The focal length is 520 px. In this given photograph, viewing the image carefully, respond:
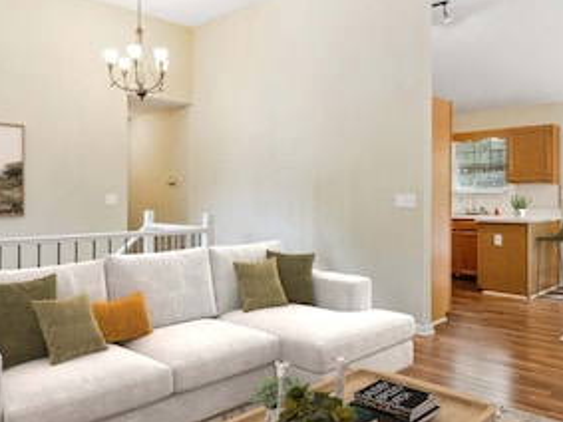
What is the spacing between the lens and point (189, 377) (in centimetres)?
274

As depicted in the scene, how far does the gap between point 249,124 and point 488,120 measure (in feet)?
12.5

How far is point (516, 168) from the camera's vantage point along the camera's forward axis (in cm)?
711

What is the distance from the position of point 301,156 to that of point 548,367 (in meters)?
3.01

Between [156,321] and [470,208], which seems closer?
[156,321]

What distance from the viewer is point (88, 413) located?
2379mm

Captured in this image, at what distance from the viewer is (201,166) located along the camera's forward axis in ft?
22.1

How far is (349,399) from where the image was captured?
2.22m

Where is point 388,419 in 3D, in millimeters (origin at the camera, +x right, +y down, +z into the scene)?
(416, 788, 1994)

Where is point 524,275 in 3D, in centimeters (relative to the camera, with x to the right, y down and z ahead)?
(293, 77, 613)

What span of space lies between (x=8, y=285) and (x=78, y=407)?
2.61 feet

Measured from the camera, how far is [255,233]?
6.07m

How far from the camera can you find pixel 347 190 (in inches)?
200

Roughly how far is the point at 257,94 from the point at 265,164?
809 millimetres

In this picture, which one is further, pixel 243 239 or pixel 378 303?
pixel 243 239

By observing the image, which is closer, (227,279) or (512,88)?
(227,279)

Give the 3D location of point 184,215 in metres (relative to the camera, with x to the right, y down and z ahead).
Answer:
(-1.26, 0.05, 7.01)

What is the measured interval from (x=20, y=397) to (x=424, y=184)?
337 cm

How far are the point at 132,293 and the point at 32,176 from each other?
3032 mm

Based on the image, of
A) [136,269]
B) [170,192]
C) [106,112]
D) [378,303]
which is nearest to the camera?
[136,269]

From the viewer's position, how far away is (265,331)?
3276 mm

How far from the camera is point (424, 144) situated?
175 inches

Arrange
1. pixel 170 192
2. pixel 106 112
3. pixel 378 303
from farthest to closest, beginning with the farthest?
pixel 170 192
pixel 106 112
pixel 378 303
